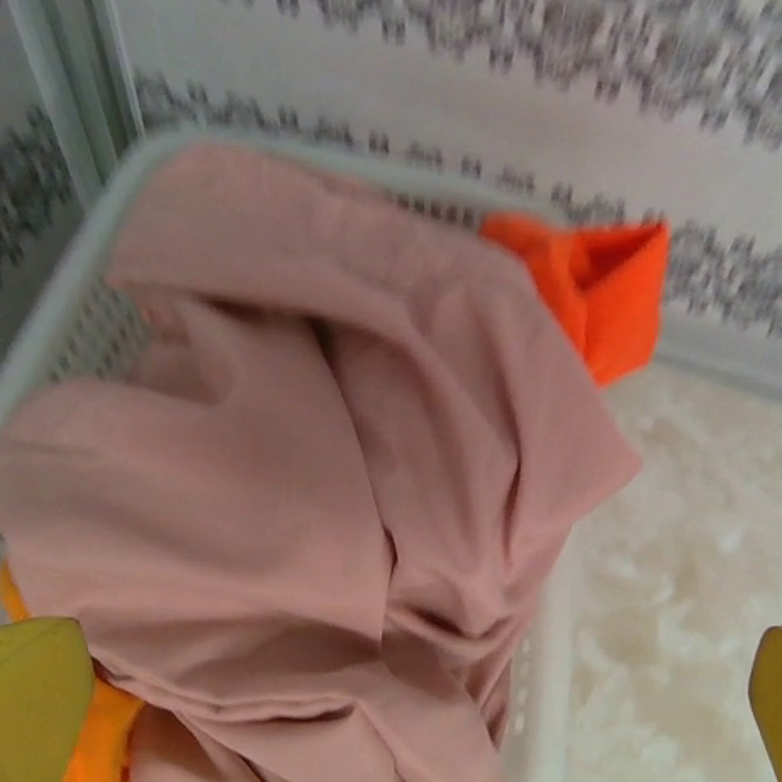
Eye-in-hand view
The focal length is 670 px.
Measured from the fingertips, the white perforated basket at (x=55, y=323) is 29.1 cm away.
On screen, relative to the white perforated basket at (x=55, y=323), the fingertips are lower.
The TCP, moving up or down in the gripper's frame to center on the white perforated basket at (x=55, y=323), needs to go 2.8 cm down.
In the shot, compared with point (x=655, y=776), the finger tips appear higher.
